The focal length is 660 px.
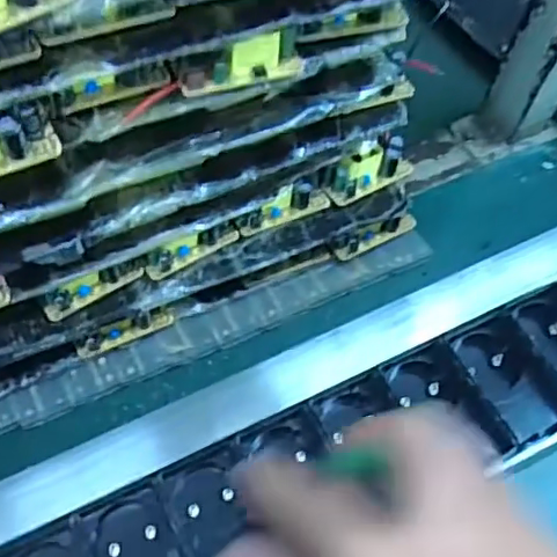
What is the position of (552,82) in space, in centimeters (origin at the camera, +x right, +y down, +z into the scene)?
(19.6, -13.8, 51.7)

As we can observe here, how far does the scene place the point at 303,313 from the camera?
1.471 ft

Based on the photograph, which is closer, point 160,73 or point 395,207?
point 160,73

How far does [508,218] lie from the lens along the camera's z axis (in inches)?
20.80

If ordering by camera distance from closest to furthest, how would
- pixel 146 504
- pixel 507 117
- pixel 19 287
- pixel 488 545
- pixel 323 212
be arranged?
pixel 488 545 → pixel 146 504 → pixel 19 287 → pixel 323 212 → pixel 507 117

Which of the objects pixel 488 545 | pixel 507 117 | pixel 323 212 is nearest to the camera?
pixel 488 545

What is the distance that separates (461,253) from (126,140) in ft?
0.853

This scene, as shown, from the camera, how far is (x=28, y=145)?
0.986 ft

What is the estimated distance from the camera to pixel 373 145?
1.486ft

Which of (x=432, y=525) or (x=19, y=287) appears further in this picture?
(x=19, y=287)

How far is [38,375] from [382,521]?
257mm

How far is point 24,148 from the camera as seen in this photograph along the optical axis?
0.982ft

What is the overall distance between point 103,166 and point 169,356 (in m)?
0.129

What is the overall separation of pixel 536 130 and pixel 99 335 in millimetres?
387

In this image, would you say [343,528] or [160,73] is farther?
[160,73]

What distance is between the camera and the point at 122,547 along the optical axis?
0.304 metres

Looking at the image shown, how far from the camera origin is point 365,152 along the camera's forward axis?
451 millimetres

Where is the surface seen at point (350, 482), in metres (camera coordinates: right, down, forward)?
(0.025, 0.072, 0.227)

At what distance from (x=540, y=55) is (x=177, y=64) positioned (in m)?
0.286

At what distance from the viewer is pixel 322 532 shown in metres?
0.223

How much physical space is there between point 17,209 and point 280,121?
0.480 feet

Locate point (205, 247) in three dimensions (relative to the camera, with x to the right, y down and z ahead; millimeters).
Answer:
(-46, -19, 417)

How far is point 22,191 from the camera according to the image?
32.7 cm
